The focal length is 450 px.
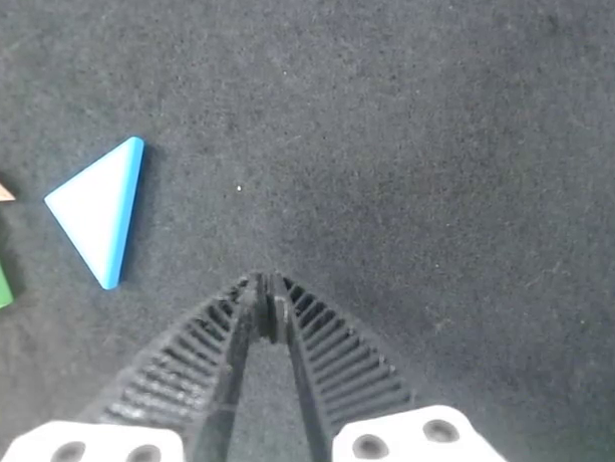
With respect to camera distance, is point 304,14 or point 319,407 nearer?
point 319,407

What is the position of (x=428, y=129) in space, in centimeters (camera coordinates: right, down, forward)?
(3.7, -3.1, 14.1)

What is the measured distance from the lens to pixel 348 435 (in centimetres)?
7.5

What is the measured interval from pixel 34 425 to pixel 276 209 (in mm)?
105

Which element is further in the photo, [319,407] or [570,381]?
[570,381]

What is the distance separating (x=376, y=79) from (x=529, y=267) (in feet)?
0.24

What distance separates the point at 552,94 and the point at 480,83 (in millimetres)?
22

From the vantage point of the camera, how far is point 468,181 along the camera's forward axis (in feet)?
0.46

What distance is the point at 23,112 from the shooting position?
0.15m

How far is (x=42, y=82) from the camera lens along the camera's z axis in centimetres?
14.9

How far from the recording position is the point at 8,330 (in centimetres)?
14.9

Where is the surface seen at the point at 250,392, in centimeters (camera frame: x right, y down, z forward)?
(-1.8, 5.1, 14.4)

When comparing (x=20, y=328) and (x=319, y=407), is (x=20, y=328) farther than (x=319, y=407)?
Yes

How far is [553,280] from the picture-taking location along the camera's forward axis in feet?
0.46

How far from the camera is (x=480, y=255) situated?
0.460ft

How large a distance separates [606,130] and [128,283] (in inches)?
6.09

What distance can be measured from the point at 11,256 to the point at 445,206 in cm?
14.1

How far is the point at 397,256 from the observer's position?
14.2cm

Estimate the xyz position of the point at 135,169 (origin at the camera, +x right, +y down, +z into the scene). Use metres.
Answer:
(-0.054, -0.019, 0.143)

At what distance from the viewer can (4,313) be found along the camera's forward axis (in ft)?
0.49

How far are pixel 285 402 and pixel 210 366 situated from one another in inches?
2.34
